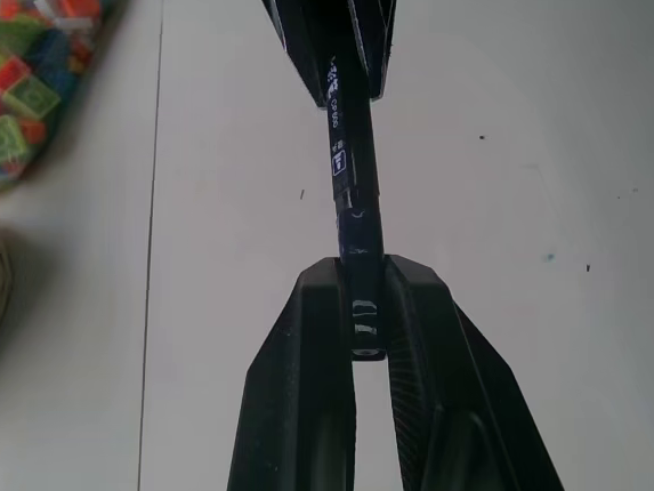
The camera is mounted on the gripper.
Of the marker at (347,179) and the point at (130,352), the more distant from the viewpoint is the point at (130,352).
The estimated distance from the marker at (347,179) to the point at (24,344) is 283 mm.
Between the cap at (363,327) and the point at (163,413), the greater distance from the camera belongs to the point at (163,413).
Seen from the camera, the point at (429,371) lies at a depth of 64 mm.
The cap at (363,327) and the point at (13,377) sit about 285 mm from each other.
